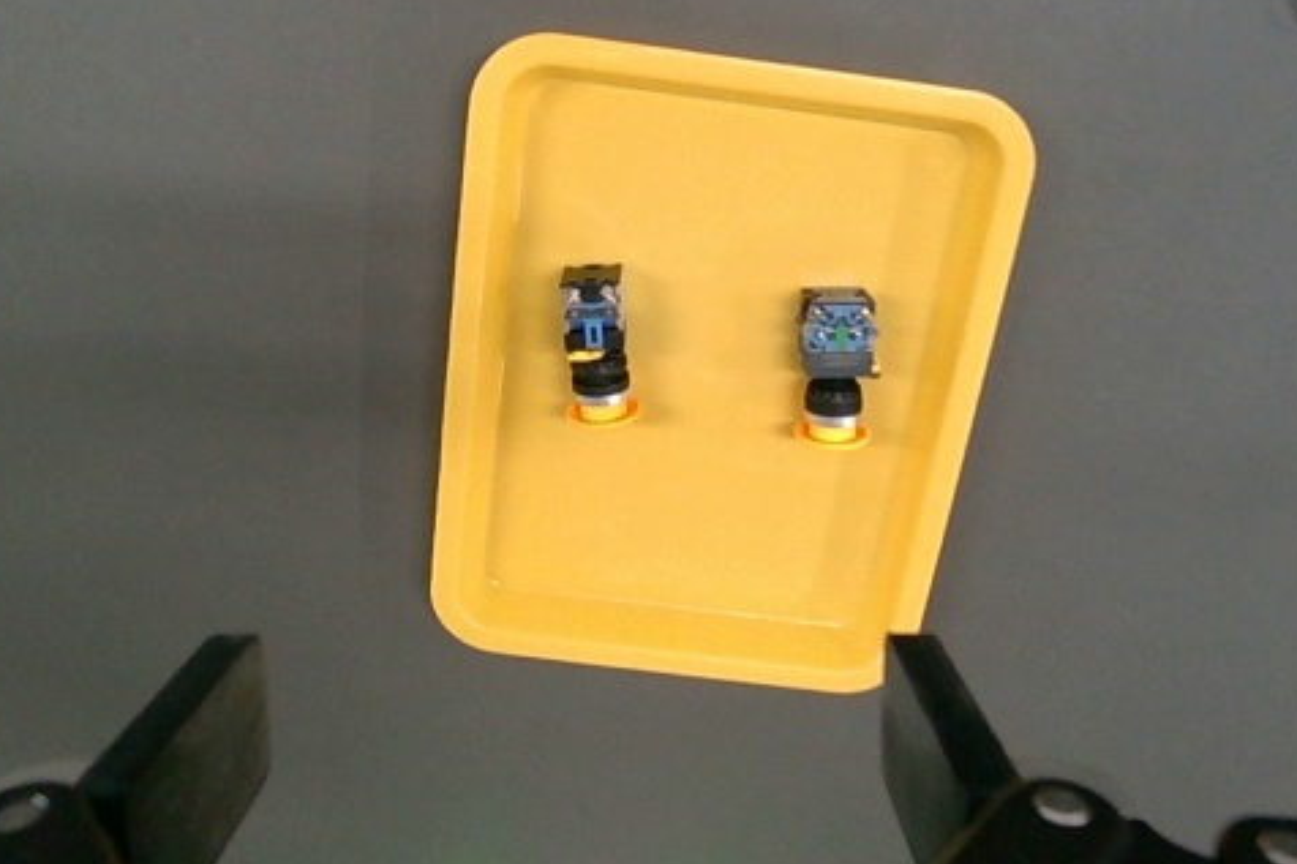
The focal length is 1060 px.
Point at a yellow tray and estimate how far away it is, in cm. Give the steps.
Position in the image: (726, 164)
Edges: (451, 333), (975, 403)
Size in pixels = √((975 − 451)² + (403 − 333)²) = 529 px
Physical size ≈ 26.4 cm
Depth = focal length × physical size ÷ size in pixels = 1060 × 26.4 ÷ 529 = 52.9 cm
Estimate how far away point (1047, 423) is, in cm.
56.0
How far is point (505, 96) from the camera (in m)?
0.482
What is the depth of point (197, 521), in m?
0.589
